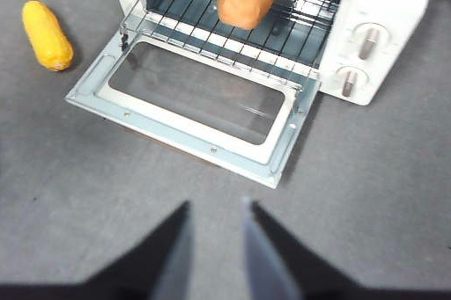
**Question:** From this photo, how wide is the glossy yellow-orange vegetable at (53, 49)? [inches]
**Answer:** 1.8 inches

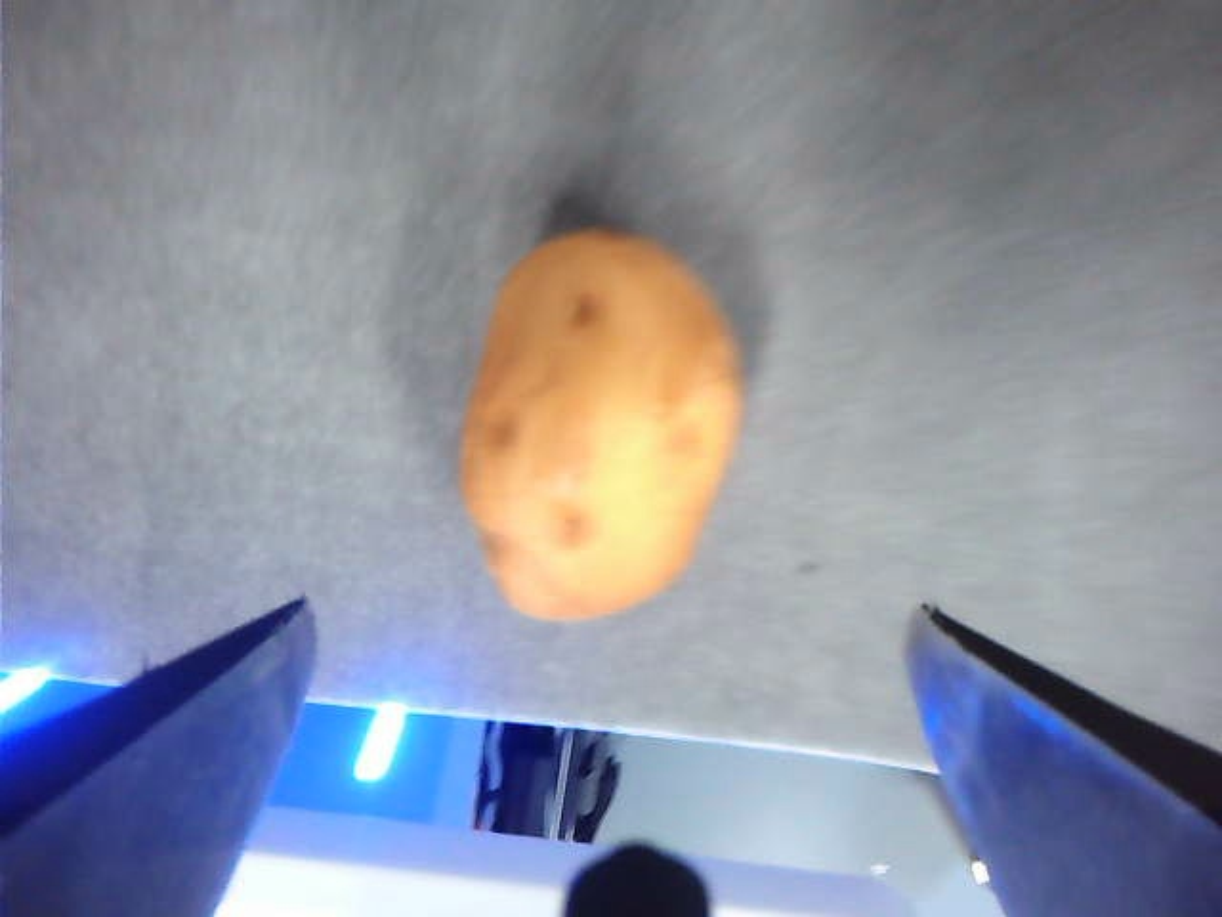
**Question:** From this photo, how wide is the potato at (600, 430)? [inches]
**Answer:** 2.5 inches

